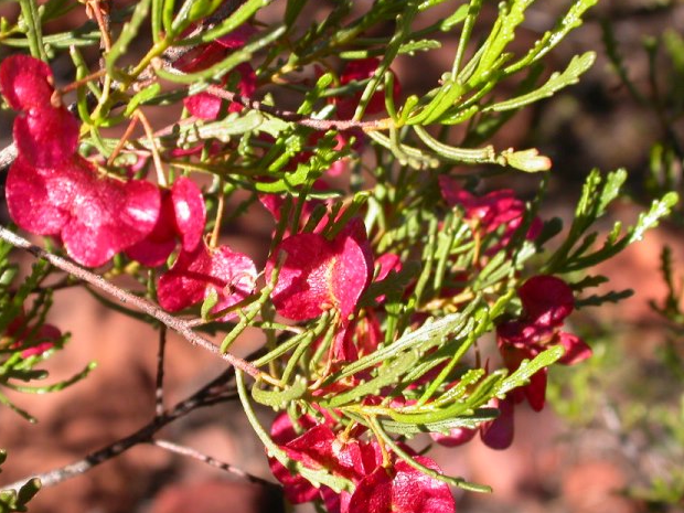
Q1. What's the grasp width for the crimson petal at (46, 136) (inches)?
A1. roughly 0.6 inches

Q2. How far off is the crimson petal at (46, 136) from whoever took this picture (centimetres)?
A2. roughly 31.4 centimetres

